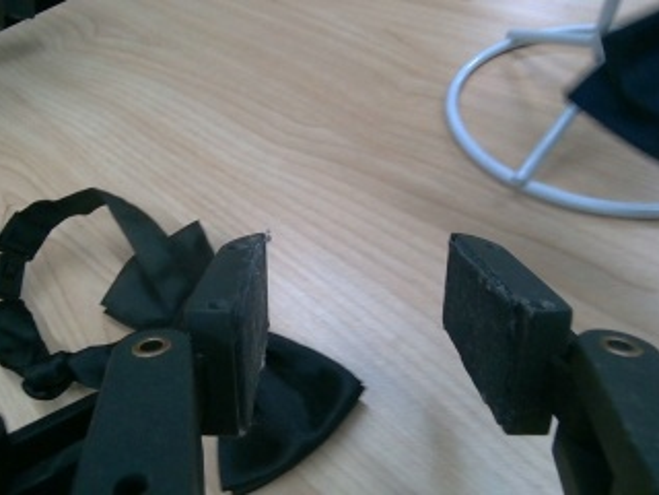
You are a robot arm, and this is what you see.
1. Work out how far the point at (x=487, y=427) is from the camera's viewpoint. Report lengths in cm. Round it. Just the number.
13
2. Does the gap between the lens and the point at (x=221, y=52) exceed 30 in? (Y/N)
N
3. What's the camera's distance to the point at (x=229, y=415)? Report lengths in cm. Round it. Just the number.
7
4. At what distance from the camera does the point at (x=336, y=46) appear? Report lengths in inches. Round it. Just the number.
11
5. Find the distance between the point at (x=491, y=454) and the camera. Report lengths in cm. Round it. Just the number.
12
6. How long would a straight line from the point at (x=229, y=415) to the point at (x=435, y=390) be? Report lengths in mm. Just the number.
82
